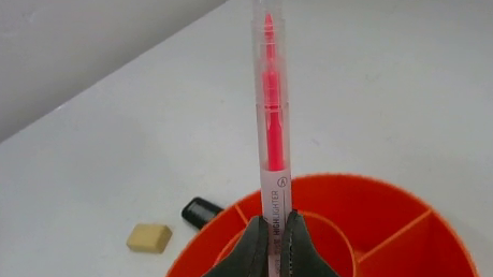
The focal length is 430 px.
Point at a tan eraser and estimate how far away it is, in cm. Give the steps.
Position in the image: (149, 236)
Edge pixels: (129, 237), (169, 239)
Size in the image = √((169 − 129)² + (239 − 237)²) = 40 px
True size ≈ 3.5 cm
Depth = focal length × true size ÷ size in the image = 430 × 3.5 ÷ 40 = 37.6 cm
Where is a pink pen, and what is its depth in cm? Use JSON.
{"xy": [278, 158], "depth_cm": 13.1}
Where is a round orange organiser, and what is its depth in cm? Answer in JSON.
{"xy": [386, 242], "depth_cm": 18.4}
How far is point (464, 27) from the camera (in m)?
0.442
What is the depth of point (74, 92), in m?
0.655
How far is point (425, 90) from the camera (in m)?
0.393
